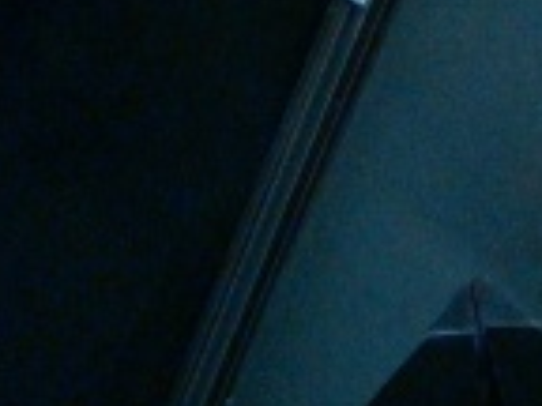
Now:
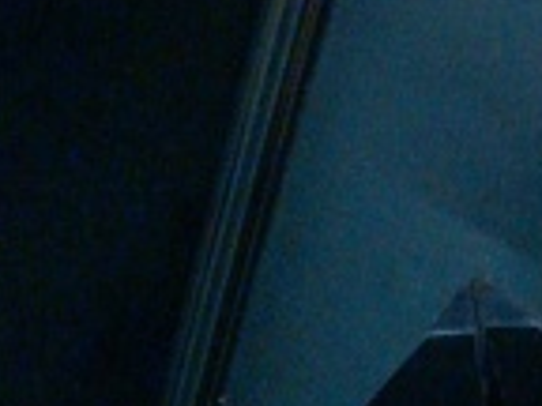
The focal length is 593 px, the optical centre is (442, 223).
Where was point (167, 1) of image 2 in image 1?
[242, 30]
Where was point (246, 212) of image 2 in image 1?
[276, 229]
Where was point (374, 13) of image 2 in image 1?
[413, 71]
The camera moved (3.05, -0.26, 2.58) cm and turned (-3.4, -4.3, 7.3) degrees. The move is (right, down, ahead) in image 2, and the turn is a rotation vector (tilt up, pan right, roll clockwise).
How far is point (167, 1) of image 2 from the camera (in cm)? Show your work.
Same point in image 1: (242, 30)
Lens distortion: small, but non-square pixels can throw off triangulation
Depth ≈ 21.9 cm
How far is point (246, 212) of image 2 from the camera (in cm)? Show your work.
Same point in image 1: (276, 229)
Lens distortion: small
With the camera's turn undone = (276, 229) rotated by (3.4, 4.3, -7.3) degrees = (323, 212)
Shift in x = 323 − 246 = 77 px
Pixels from centre = 323 − 442 = -119 px
Depth = (focal length × move right − pixels from centre × move ahead) ÷ shift = (593 × 3.05 − (-119) × 2.58) ÷ 77 = (1808.65 − (-307.02)) ÷ 77 = 2115.67 ÷ 77 = 27.5 cm
